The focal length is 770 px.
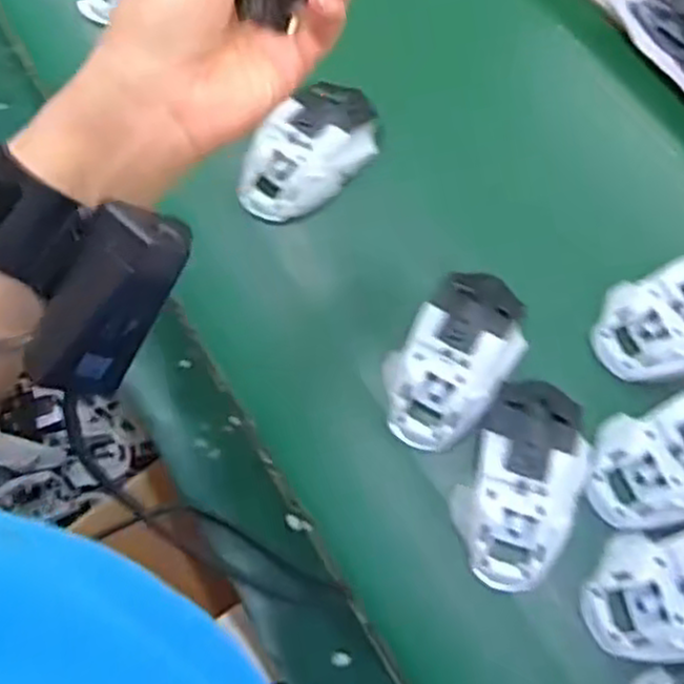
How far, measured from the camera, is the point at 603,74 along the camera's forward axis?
0.553 m

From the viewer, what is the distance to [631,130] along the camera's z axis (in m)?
0.541

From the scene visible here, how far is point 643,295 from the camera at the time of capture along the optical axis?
18.57 inches

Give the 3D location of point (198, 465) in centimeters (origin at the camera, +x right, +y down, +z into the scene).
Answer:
(-8.3, 7.1, 48.6)

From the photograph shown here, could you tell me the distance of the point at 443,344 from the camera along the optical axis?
46.5 centimetres

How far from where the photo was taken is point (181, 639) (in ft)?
0.804

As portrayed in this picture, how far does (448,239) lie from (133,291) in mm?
362

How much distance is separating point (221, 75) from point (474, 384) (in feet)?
0.809

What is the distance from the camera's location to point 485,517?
443 millimetres

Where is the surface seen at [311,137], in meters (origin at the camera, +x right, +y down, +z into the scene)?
(-0.020, -0.141, 0.521)

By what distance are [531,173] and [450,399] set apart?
211 millimetres

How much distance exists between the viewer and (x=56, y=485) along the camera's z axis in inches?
37.64

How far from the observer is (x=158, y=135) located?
0.288m

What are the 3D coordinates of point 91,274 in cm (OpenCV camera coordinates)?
(-8.3, -2.4, 27.0)

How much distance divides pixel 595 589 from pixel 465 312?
0.172 m

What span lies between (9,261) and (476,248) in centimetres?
37.7

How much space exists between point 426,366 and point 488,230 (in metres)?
0.167

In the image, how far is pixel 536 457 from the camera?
1.443ft
